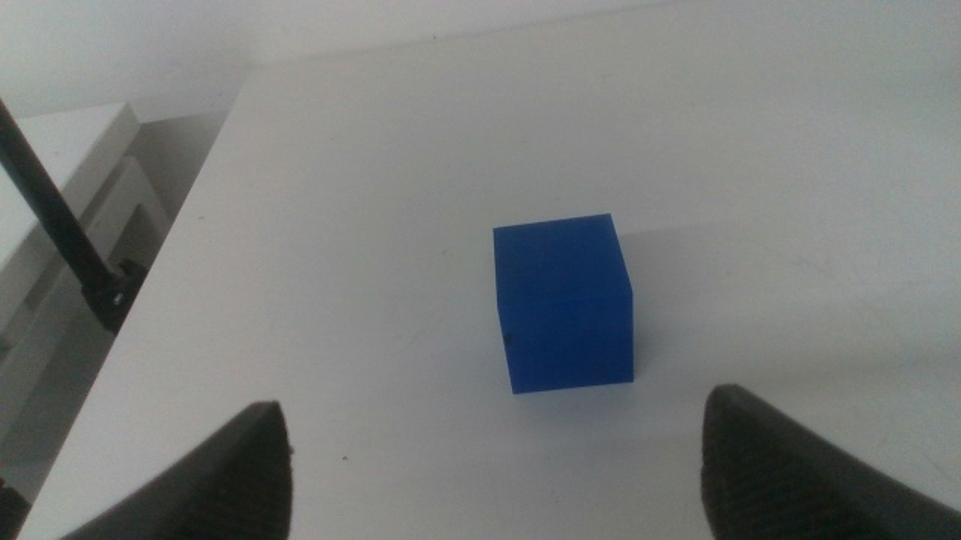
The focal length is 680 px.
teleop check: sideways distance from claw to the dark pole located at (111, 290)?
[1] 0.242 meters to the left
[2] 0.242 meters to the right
1
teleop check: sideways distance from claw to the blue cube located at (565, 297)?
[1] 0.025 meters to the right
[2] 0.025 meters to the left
1
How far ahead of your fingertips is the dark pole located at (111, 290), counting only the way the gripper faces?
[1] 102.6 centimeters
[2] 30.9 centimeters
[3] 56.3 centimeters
2
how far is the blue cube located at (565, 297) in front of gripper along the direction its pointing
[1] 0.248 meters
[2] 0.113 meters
2
